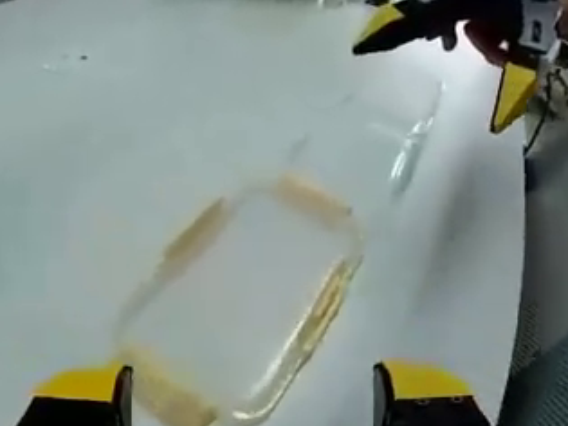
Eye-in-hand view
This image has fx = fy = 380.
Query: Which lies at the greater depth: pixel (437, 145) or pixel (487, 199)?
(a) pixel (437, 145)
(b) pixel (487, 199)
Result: (a) pixel (437, 145)
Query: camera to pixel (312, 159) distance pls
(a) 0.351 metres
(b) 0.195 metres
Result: (a) 0.351 metres
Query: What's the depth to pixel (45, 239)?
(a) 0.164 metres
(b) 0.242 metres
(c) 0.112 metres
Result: (b) 0.242 metres
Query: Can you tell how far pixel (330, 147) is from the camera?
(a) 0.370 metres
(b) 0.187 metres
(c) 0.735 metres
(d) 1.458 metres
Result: (a) 0.370 metres
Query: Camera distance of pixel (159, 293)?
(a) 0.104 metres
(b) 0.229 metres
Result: (b) 0.229 metres
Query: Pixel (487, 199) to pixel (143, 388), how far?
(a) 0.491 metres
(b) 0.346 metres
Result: (b) 0.346 metres
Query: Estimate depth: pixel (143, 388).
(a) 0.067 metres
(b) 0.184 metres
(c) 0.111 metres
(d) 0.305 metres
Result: (b) 0.184 metres
